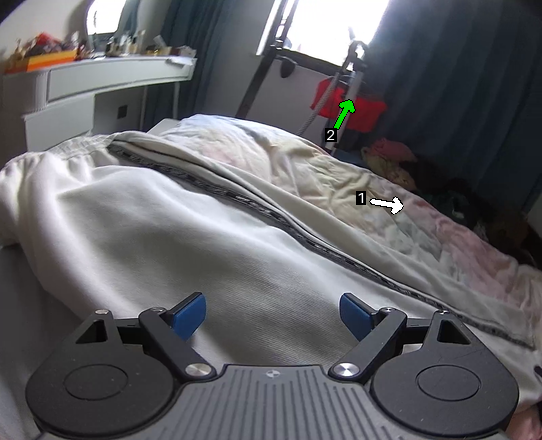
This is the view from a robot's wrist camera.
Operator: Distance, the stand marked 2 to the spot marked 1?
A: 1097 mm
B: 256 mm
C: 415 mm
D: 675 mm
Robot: D: 675 mm
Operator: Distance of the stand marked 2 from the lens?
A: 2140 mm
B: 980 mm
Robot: B: 980 mm
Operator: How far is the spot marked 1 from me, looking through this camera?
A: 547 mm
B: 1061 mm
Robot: A: 547 mm
